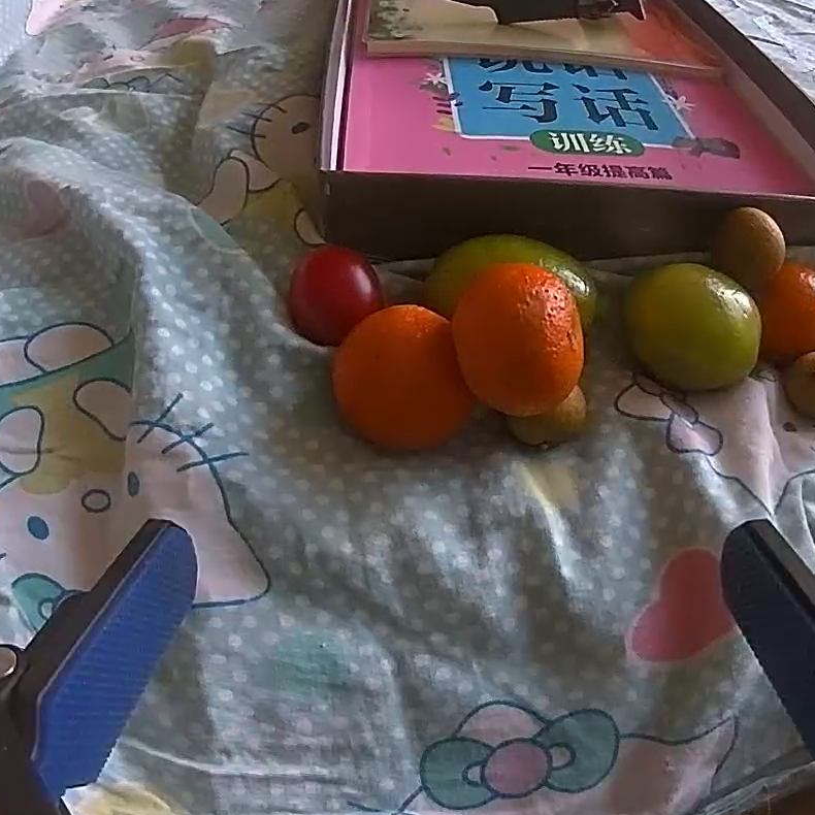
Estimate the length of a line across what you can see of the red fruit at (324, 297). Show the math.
True size ≈ 3.0 cm
Opposite edges: (292, 325), (367, 262)
Size in the image = √((367 - 292)² + (325 - 262)²) = 98 px
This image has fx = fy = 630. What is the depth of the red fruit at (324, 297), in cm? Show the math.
Distance from the camera = focal length · true size / size in the image = 630 · 3.0 / 98 = 19.3 cm
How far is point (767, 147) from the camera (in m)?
0.289
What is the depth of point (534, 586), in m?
0.155
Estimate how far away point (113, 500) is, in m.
0.157
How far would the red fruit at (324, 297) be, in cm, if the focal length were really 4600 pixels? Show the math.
Distance from the camera = focal length · true size / size in the image = 4600 · 3.0 / 98 = 140.8 cm
